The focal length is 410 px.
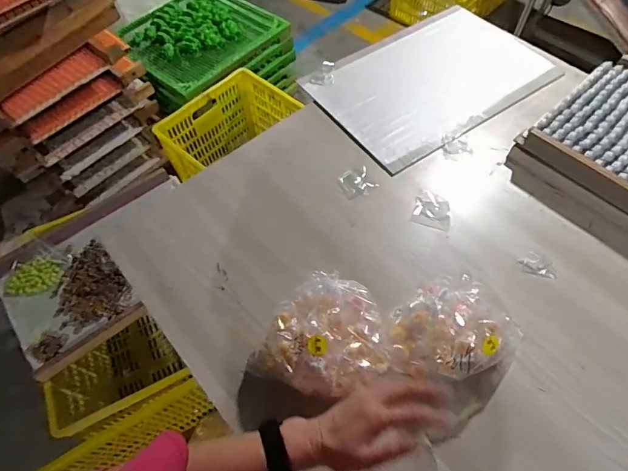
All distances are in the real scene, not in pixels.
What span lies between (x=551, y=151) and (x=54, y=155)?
1.389 meters

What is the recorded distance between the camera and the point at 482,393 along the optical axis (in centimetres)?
67.2

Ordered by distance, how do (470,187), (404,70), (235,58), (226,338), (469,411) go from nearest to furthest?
1. (469,411)
2. (226,338)
3. (470,187)
4. (404,70)
5. (235,58)

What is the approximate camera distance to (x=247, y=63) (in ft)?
5.550

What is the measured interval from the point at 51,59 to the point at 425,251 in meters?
1.235

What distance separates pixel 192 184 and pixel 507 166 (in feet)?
2.276

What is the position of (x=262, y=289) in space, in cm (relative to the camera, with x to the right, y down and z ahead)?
(-10.0, 10.4, 80.7)

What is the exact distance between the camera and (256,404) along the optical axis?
2.203ft

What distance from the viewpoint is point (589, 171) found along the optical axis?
2.682 feet

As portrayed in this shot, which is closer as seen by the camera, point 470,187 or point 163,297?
point 163,297

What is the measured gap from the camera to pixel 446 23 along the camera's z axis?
3.699ft

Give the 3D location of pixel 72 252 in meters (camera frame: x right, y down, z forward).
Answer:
(-0.659, 0.046, 1.142)

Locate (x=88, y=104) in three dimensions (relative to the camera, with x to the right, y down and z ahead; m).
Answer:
(-0.723, -0.421, 1.340)

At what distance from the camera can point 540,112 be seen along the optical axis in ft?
3.243

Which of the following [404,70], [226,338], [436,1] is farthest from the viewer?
[436,1]

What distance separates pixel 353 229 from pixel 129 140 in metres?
1.043

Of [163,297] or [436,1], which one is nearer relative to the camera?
[163,297]

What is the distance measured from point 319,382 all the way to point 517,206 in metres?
0.562

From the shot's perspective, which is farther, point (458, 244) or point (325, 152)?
point (325, 152)

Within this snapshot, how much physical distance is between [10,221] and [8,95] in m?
0.451

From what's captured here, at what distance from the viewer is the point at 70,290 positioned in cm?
108.1

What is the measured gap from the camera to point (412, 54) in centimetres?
108.4

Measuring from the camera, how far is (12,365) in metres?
1.277
